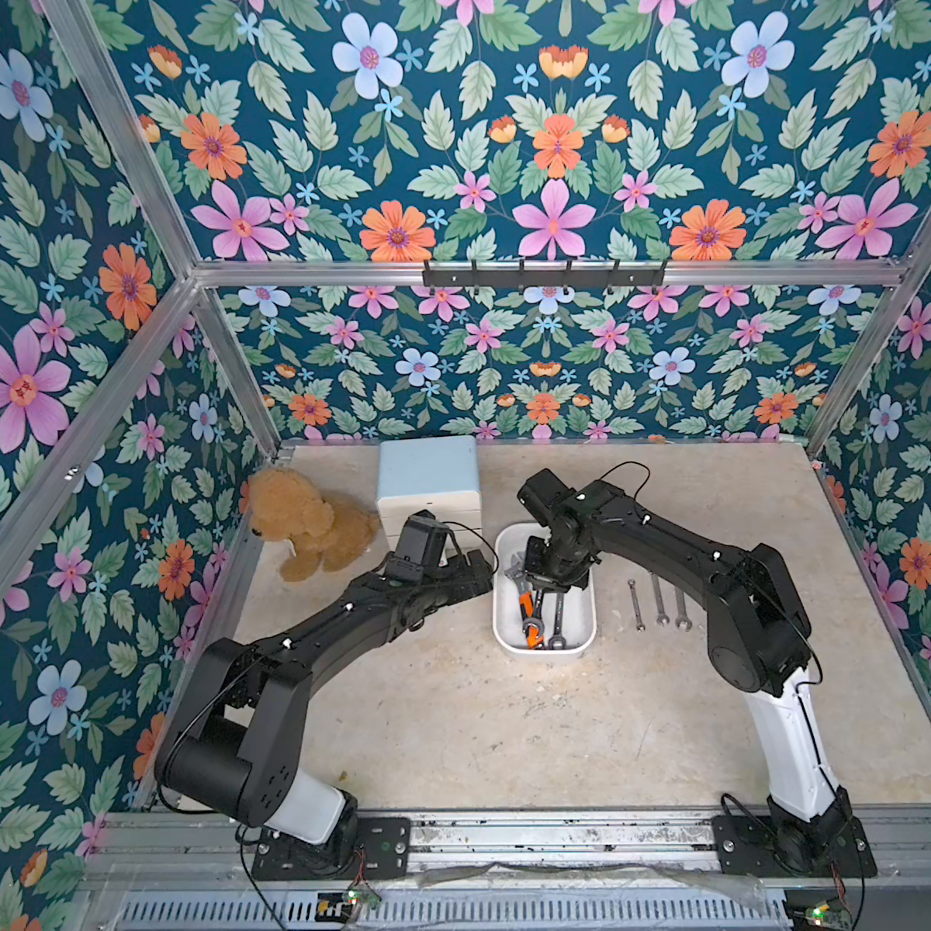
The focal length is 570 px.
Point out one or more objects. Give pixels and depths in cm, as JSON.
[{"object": "black hook rail", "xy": [569, 277], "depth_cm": 94.0}, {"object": "brown teddy bear", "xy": [320, 529], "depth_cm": 92.2}, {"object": "aluminium front rail", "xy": [126, 870], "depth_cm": 74.0}]
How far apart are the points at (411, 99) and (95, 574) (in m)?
0.774
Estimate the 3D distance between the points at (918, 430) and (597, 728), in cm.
73.1
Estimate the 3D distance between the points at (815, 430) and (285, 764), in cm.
117.9
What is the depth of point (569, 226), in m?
0.906
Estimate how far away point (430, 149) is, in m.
0.815
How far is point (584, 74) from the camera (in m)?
0.744
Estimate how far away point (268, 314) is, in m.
1.030
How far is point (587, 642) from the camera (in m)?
0.872
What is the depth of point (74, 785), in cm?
73.7
